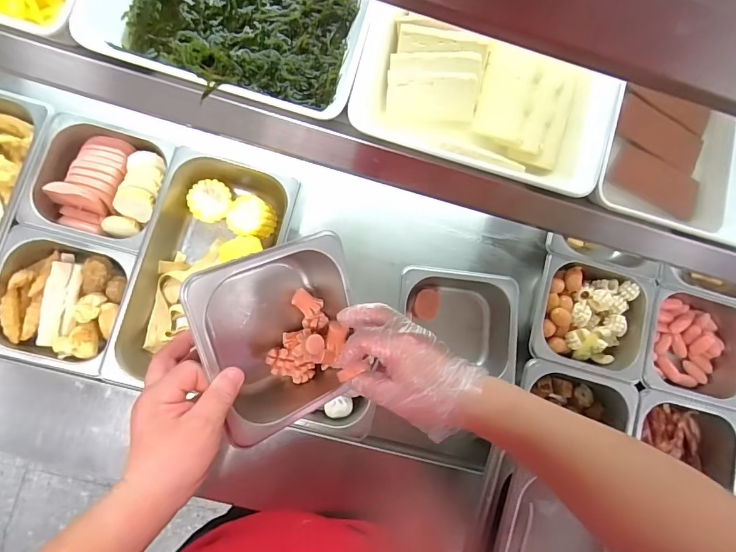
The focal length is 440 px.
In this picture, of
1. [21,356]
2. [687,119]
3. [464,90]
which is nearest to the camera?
[464,90]

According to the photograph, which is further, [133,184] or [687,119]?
[133,184]

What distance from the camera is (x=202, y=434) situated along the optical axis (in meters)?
0.344

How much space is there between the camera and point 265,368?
0.481 m

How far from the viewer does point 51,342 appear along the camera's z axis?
1.872 feet

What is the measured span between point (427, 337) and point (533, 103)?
224 millimetres

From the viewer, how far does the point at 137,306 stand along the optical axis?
23.08 inches

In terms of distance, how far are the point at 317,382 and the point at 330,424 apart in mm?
138

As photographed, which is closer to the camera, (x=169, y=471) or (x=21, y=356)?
(x=169, y=471)

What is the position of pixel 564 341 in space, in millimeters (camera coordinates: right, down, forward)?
(296, 98, 658)

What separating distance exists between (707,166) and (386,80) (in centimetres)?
31.8

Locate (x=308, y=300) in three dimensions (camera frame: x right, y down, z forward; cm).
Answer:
(-6.5, 2.6, 48.0)

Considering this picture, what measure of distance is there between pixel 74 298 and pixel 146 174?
0.192 meters

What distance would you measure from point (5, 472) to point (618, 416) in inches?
60.59

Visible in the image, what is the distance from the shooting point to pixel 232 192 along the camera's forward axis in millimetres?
649

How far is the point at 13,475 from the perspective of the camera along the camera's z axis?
1256 millimetres

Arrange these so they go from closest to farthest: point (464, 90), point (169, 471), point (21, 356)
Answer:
point (169, 471)
point (464, 90)
point (21, 356)

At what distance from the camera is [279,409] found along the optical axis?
1.516 feet

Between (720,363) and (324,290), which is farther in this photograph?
(720,363)

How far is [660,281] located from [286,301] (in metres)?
0.564

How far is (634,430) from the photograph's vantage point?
0.634m

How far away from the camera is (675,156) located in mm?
403

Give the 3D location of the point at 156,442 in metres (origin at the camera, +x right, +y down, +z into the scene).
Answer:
(-0.160, 0.126, 0.335)
